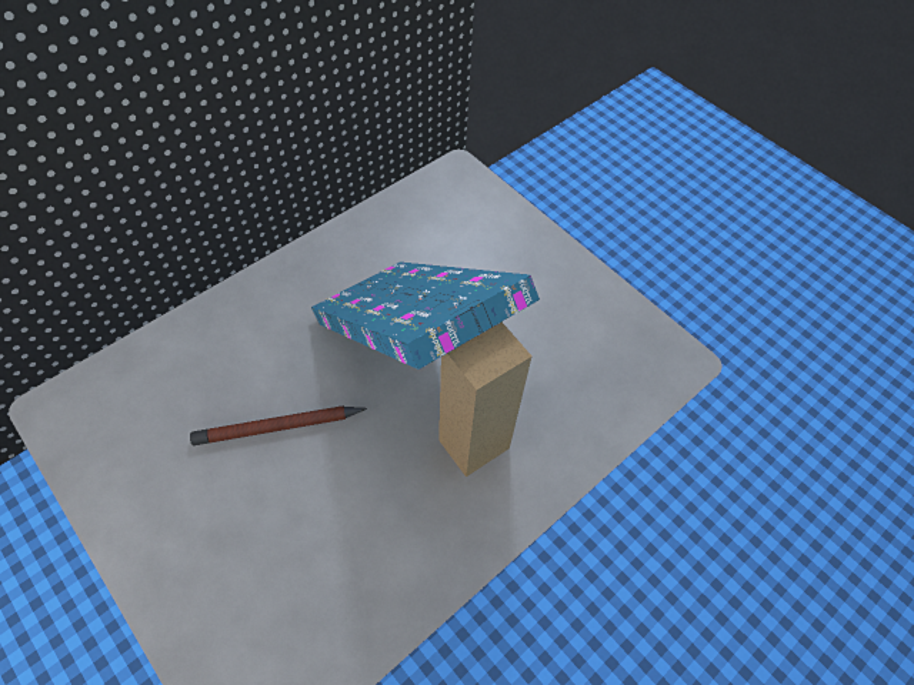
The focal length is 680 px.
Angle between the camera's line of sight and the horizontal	57 degrees
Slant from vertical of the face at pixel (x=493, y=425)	0 degrees
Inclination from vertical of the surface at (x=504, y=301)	43 degrees
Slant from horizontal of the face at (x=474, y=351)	0 degrees
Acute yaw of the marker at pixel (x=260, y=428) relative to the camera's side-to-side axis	12 degrees
